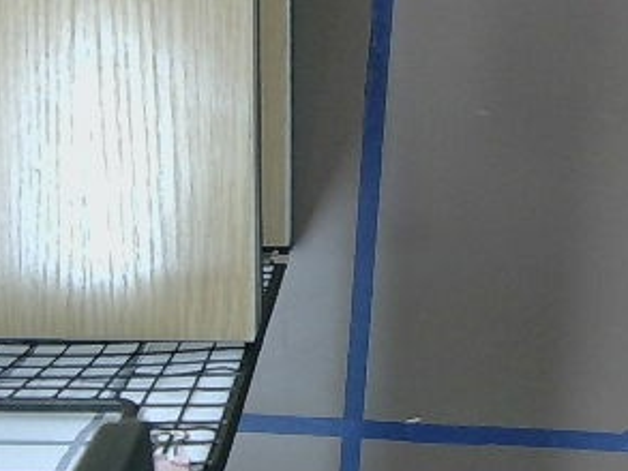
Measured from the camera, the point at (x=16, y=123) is 395 mm away.
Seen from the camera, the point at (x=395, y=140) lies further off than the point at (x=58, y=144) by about 76 mm.
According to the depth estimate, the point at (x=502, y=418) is 496 mm from the camera.
